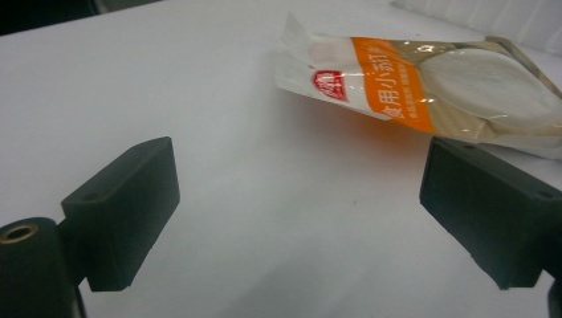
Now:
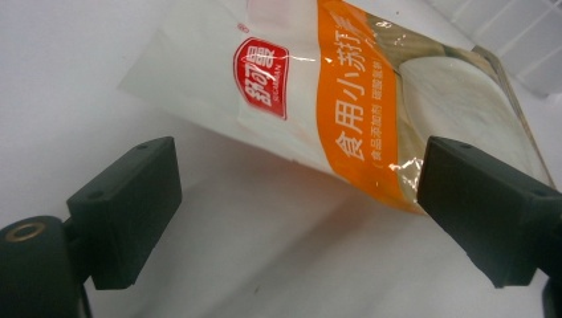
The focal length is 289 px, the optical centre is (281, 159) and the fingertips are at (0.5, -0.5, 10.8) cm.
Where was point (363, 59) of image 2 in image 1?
[390, 64]
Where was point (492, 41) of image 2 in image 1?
[509, 31]
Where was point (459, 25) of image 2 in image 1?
[477, 29]
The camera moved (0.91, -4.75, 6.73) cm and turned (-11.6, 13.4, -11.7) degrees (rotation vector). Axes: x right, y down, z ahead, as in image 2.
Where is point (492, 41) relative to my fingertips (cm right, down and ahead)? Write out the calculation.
Match in image 1: (509, 31)
Lens distortion: small
Without the rotation = (509, 31) rotated by (11.6, -13.4, 11.7) degrees = (454, 22)
Parallax in x = 454 - 492 = -38 px
Pixels from centre = 454 - 281 = 173 px
Depth = (focal length * move right - pixels from centre * move ahead) / parallax = (289 * 0.91 - 173 * 6.73) / (-38) = (262.99 - 1164.29) / (-38) = -901.3 / (-38) = 23.7 cm
Right of the camera ~ 17.6 cm
Down from the camera ~ -9.7 cm
From the fingertips = (right, down, depth) - fingertips = (17.6, -9.7, 23.7) - (0.5, -0.5, 10.8) = (17.1, -9.2, 12.9) cm
Would the fingertips close on that exact spot? no
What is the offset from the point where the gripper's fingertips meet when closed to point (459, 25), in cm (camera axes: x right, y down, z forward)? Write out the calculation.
Match in image 1: (477, 29)
Lens distortion: small
Without the rotation = (477, 29) rotated by (11.6, -13.4, 11.7) degrees = (430, 11)
Parallax in x = 430 - 459 = -29 px
Pixels from centre = 430 - 281 = 149 px
Depth = (focal length * move right - pixels from centre * move ahead) / parallax = (289 * 0.91 - 149 * 6.73) / (-29) = (262.99 - 1002.77) / (-29) = -739.78 / (-29) = 25.5 cm
Right of the camera ~ 16.0 cm
Down from the camera ~ -11.9 cm
From the fingertips = (right, down, depth) - fingertips = (16.0, -11.9, 25.5) - (0.5, -0.5, 10.8) = (15.5, -11.4, 14.7) cm
Would the fingertips close on that exact spot? no
